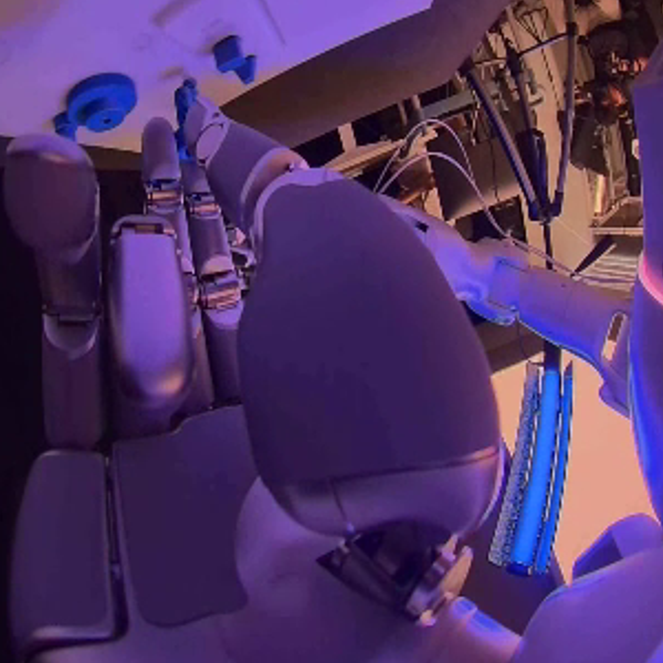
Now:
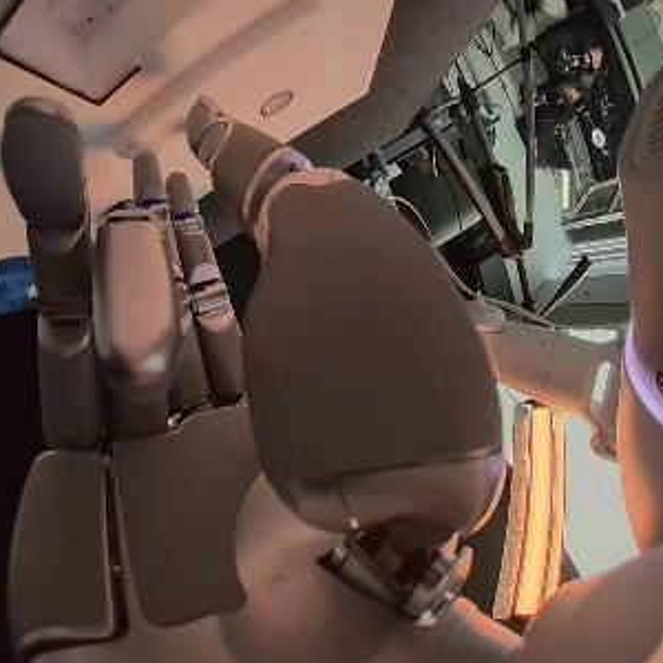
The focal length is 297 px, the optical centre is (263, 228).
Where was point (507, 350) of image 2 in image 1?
[528, 290]
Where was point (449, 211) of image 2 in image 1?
[486, 174]
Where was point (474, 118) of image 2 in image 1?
[517, 84]
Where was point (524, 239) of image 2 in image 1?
[553, 206]
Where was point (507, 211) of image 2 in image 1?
[540, 175]
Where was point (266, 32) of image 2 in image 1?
out of view
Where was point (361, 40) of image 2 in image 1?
out of view
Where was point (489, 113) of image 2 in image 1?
[532, 93]
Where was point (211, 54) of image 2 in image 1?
out of view
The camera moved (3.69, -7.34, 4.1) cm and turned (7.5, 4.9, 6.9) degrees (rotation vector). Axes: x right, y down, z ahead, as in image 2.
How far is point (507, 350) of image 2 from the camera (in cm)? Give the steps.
Match in image 1: (528, 290)
Lens distortion: too large to triangulate
Depth ~ 35.3 cm
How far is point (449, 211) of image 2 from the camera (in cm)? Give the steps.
Match in image 1: (486, 174)
Lens distortion: too large to triangulate
Depth ~ 132.7 cm
